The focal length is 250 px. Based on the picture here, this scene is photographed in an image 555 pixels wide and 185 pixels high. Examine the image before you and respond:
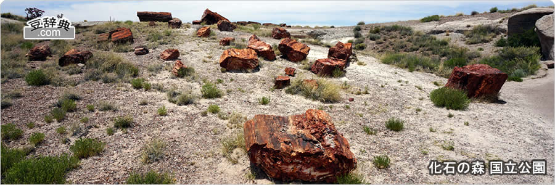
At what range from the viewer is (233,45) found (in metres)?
16.0

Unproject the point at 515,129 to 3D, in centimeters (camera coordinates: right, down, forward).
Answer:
(642, 99, 681)

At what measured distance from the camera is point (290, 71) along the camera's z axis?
11.6 m

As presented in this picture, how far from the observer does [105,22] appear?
24.0m

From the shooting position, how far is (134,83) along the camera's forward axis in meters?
9.27

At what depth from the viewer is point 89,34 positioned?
707 inches

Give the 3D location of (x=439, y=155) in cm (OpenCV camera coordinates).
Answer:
(356, 138, 552)

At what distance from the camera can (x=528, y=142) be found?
6.08 m

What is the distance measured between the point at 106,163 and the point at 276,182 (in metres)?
3.47

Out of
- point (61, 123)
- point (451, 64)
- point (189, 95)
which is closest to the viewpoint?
point (61, 123)

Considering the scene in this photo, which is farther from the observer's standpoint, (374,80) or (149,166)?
(374,80)

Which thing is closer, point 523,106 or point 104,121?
point 104,121

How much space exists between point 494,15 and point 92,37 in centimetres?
3668

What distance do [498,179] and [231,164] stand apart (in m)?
5.04

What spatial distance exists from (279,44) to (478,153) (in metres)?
10.7

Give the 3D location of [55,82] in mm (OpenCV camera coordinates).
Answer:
(-7994, -345, 9094)

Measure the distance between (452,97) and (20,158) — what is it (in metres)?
11.5

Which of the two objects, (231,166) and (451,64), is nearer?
(231,166)

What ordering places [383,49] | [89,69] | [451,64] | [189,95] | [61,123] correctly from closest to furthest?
[61,123] < [189,95] < [89,69] < [451,64] < [383,49]

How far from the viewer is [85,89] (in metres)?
8.88

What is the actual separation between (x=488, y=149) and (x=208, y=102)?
766cm

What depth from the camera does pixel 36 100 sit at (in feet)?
25.5

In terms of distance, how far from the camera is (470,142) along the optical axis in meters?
6.07
